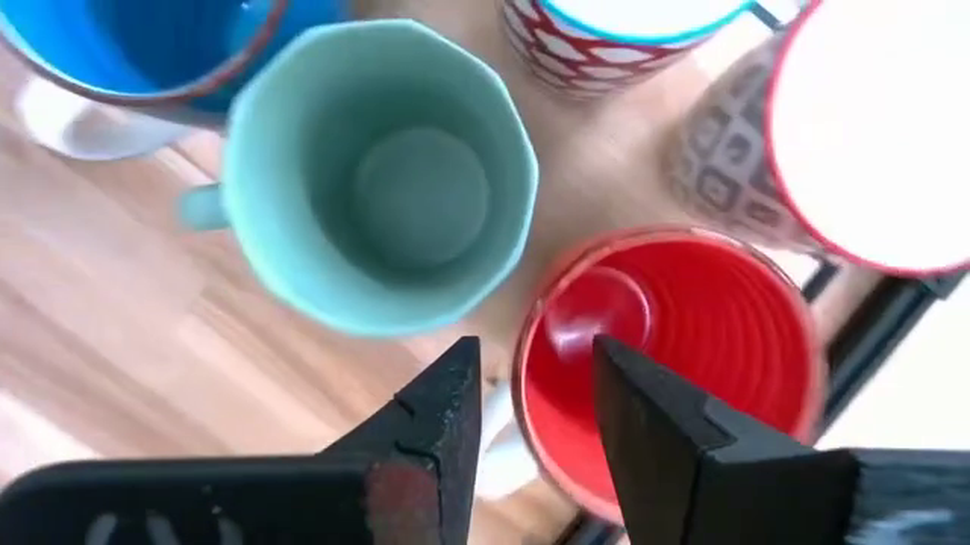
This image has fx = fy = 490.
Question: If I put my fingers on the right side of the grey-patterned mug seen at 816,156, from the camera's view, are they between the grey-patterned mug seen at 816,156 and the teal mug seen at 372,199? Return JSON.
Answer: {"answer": "no"}

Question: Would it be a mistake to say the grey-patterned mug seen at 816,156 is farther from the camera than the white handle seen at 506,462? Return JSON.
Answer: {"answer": "yes"}

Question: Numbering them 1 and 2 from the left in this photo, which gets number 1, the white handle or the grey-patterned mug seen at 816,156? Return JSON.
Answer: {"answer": "the white handle"}

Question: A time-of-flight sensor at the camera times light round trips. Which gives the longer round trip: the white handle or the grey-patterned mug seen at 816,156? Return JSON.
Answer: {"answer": "the white handle"}

